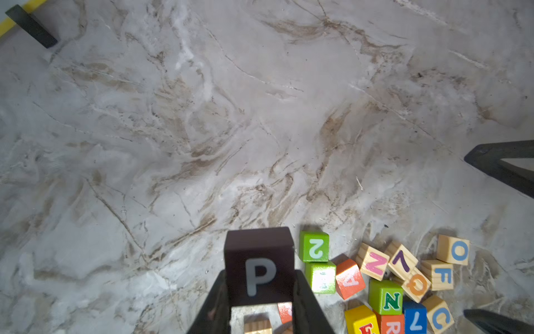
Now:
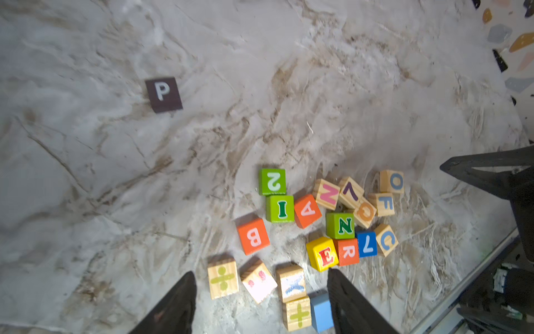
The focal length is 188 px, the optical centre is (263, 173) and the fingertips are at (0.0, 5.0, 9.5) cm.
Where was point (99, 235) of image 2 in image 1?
[150, 288]
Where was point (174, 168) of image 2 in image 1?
[217, 227]
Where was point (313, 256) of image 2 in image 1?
[352, 330]
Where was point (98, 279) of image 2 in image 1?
[148, 329]
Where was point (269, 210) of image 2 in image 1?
[310, 278]
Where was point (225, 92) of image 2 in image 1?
[270, 146]
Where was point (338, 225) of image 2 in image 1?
[383, 300]
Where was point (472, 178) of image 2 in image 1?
out of view
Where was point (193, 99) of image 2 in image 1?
[238, 155]
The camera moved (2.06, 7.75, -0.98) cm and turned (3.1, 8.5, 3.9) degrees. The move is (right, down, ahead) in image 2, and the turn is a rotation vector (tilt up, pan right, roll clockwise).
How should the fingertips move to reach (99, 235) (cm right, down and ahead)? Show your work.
In image 1: (150, 288)
Lens distortion: small
With the camera's turn undone = (150, 288) rotated by (-3.1, -8.5, -3.9) degrees = (112, 326)
Parallax in y = 326 - 235 = 91 px
Pixels from centre = 326 - 173 = 153 px
Depth = (focal length · move down - pixels from centre · move ahead) / parallax = (188 · 7.75 - 153 · (-0.98)) / 91 = (1457 - (-149.94)) / 91 = 1606.94 / 91 = 17.7 cm
Right of the camera ≈ -15.6 cm
Down from the camera ≈ 5.4 cm
From the fingertips = (right, down, depth) - fingertips = (-15.6, 5.4, 17.7) - (0.0, 5.0, 9.5) = (-15.6, 0.4, 8.2) cm
Between the fingers? no
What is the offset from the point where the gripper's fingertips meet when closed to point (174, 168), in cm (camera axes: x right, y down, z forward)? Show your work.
In image 1: (217, 227)
Lens distortion: small
With the camera's turn undone = (217, 227) rotated by (-3.1, -8.5, -3.9) degrees = (189, 245)
Parallax in y = 245 - 168 = 77 px
Pixels from centre = 245 - 173 = 72 px
Depth = (focal length · move down - pixels from centre · move ahead) / parallax = (188 · 7.75 - 72 · (-0.98)) / 77 = (1457 - (-70.56)) / 77 = 1527.56 / 77 = 19.8 cm
Right of the camera = (x - centre x) · depth / focal length = (174 - 263) · 19.8 / 188 = -9.4 cm
Down from the camera = (y - centre y) · depth / focal length = (168 - 173) · 19.8 / 188 = -0.5 cm
From the fingertips = (right, down, depth) - fingertips = (-9.4, -0.5, 19.8) - (0.0, 5.0, 9.5) = (-9.4, -5.5, 10.3) cm
Between the fingers? no
